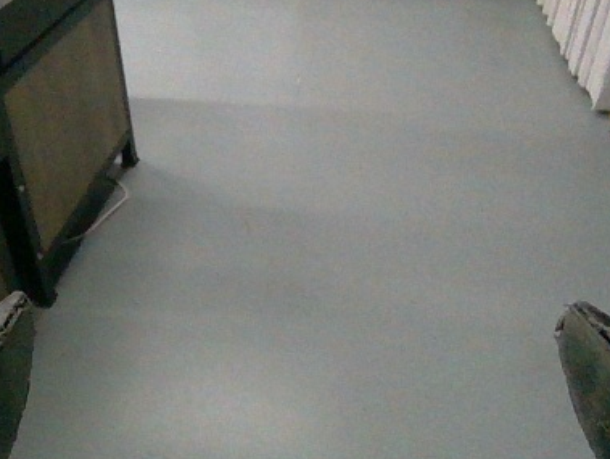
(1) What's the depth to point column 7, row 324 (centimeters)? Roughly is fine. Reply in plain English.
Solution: 9 cm from the camera.
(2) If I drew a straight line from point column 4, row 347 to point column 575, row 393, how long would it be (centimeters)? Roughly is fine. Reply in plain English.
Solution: Around 8 cm.
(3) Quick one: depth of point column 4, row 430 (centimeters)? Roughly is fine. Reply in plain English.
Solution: That's 9 cm.
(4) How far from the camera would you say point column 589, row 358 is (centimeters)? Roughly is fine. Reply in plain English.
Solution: Approximately 10 cm.
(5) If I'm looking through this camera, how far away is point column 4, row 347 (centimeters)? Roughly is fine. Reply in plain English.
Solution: Estimated at 8 cm.
